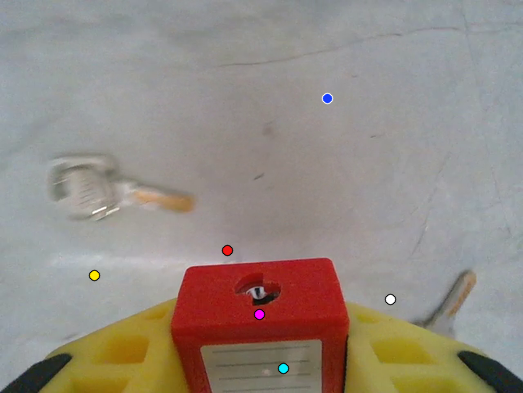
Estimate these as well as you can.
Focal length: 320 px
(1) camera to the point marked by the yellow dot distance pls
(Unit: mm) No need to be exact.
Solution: 136 millimeters
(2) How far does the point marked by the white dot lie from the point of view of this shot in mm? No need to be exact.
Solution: 146 millimeters
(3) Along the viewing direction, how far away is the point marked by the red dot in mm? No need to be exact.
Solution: 133 millimeters
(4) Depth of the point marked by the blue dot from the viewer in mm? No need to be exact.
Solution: 113 millimeters
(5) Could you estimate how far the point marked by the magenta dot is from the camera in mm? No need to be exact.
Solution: 70 millimeters
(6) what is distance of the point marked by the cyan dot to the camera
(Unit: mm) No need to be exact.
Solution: 75 millimeters
